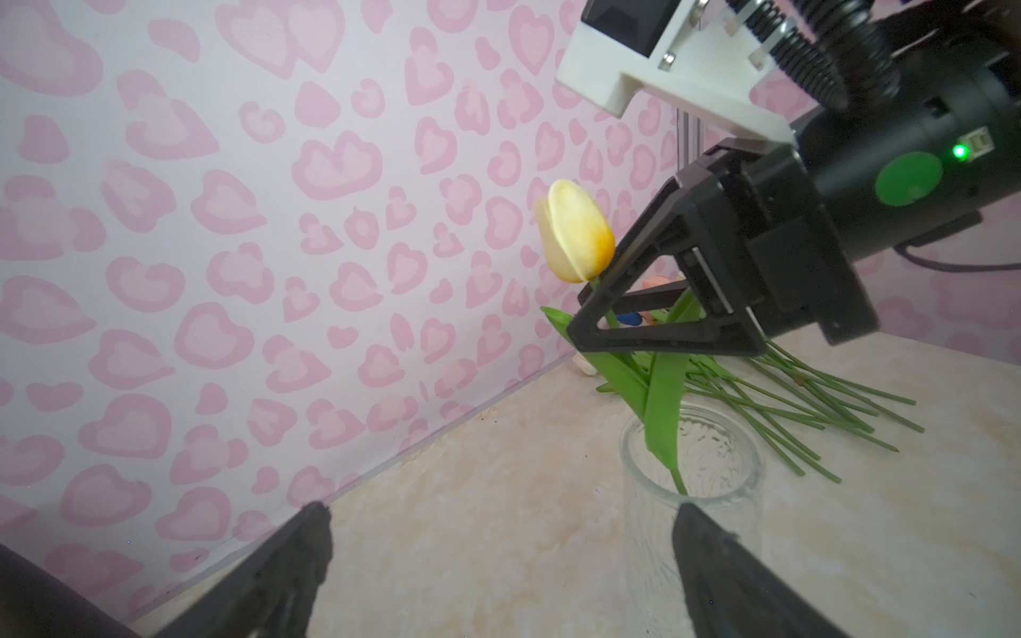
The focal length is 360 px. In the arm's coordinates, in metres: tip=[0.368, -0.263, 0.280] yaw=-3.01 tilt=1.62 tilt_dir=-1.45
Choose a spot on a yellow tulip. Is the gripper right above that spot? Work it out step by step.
Yellow tulip: at (575, 232)
Where the gripper would land: below the picture
Error right in the picture ≈ 0.048 m
Error up in the picture ≈ 0.089 m
Picture right, in the arm's axes = (cos(yaw), sin(yaw)) = (cos(-3.01), sin(-3.01)) = (-0.991, -0.131)
Picture up, in the arm's axes = (-sin(yaw), cos(yaw)) = (0.131, -0.991)
Move = error right × picture right + error up × picture up = 0.048 × (-0.991, -0.131) + 0.089 × (0.131, -0.991) = (-0.036, -0.094) m
Target = tip + move = (0.368, -0.263) + (-0.036, -0.094) = (0.332, -0.357) m
Length of the move = √((-0.036)² + (-0.094)²) = 0.101 m
Lined up (within 0.02 m)? 0.101 ≥ 0.02, so no
